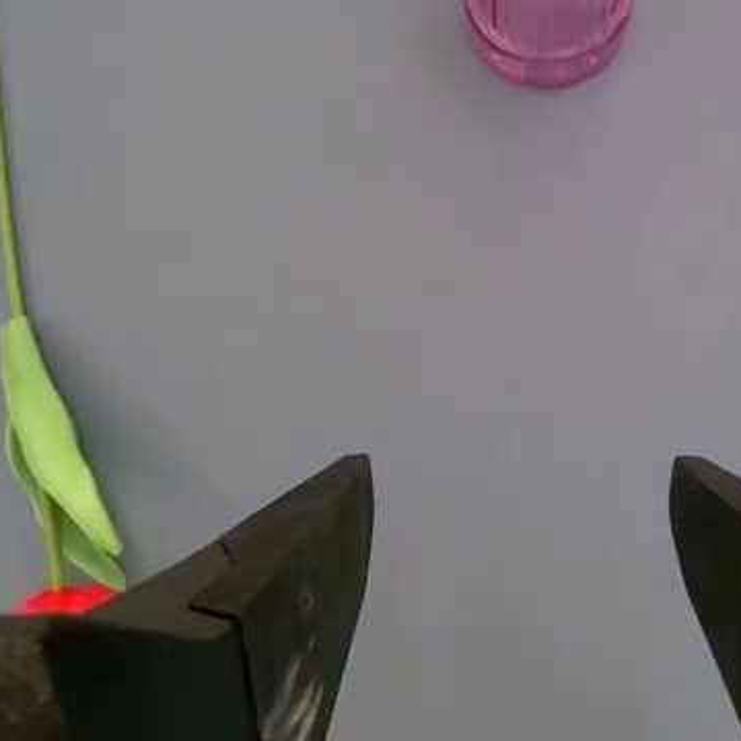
**Question:** As viewed from the wrist camera, by how much is the pink vase @ (544, 40) above or below the gripper's line in inches?
**Answer:** up 3.3

**Question:** Identify whether the leaf @ (36, 410) is left or right of the gripper in the image.
**Answer:** left

**Question:** how far left or right do the fingers have to go to be in line with the pink vase @ (544, 40)
Use inches.
**Answer:** right 0.7

**Question:** What forward distance along the tool axis separates the fingertips from the pink vase @ (544, 40) in inches?
**Answer:** 6.4

**Question:** What distance separates the leaf @ (36, 410) from the camera in inches?
**Answer:** 9.1

